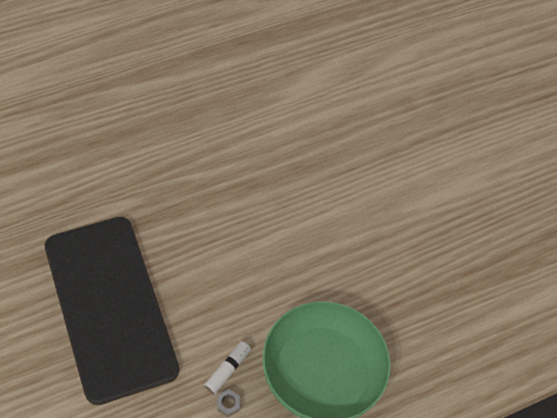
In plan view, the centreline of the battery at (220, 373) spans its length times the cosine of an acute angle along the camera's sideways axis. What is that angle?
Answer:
approximately 54°
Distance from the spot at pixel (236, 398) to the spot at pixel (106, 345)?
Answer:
approximately 10.4 cm
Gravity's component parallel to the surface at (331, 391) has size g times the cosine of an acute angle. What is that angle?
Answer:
approximately 90°
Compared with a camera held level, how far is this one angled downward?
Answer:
approximately 58°
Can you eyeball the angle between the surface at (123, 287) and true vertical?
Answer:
approximately 90°
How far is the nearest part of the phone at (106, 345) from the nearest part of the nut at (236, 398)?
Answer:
approximately 3.4 cm
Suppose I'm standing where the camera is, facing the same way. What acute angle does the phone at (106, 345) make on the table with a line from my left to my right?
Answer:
approximately 69°
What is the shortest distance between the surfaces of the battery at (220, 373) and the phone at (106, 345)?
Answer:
approximately 2.1 cm
